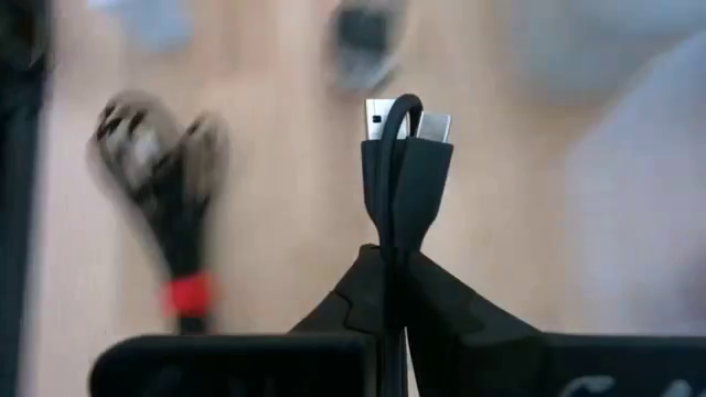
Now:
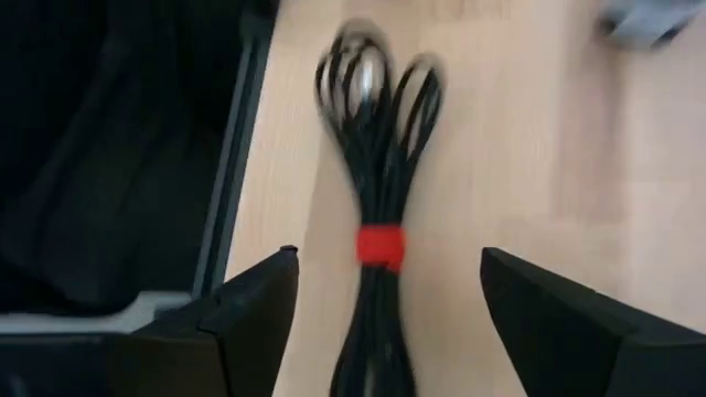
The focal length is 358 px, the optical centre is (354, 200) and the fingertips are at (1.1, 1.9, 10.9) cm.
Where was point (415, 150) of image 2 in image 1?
[204, 201]
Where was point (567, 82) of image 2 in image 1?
[316, 129]
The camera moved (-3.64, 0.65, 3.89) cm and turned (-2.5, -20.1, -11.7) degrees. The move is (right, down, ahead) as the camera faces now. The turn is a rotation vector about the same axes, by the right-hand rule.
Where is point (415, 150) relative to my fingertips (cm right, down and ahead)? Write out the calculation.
In image 1: (204, 201)
Lens distortion: small
With the camera's turn undone = (204, 201) rotated by (2.5, 20.1, 11.7) degrees = (341, 170)
Parallax in x = 341 - 415 = -74 px
Pixels from centre = 341 - 354 = -13 px
Depth = (focal length * move right - pixels from centre * move ahead) / parallax = (358 * (-3.64) - (-13) * 3.89) / (-74) = (-1303.12 - (-50.57)) / (-74) = -1252.55 / (-74) = 16.9 cm
Right of the camera = (x - centre x) * depth / focal length = (415 - 354) * 16.9 / 358 = 2.9 cm
Down from the camera = (y - centre y) * depth / focal length = (150 - 200) * 16.9 / 358 = -2.4 cm
From the fingertips = (right, down, depth) - fingertips = (2.9, -2.4, 16.9) - (1.1, 1.9, 10.9) = (1.8, -4.3, 6.0) cm
Between the fingers? no
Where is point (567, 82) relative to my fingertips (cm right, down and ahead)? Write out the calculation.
In image 1: (316, 129)
Lens distortion: small
With the camera's turn undone = (316, 129) rotated by (2.5, 20.1, 11.7) degrees = (461, 117)
Parallax in x = 461 - 567 = -106 px
Pixels from centre = 461 - 354 = 107 px
Depth = (focal length * move right - pixels from centre * move ahead) / parallax = (358 * (-3.64) - 107 * 3.89) / (-106) = (-1303.12 - 416.23) / (-106) = -1719.35 / (-106) = 16.2 cm
Right of the camera: about 9.8 cm
Down from the camera: about -5.4 cm
From the fingertips = (right, down, depth) - fingertips = (9.8, -5.4, 16.2) - (1.1, 1.9, 10.9) = (8.7, -7.3, 5.3) cm
Between the fingers? no
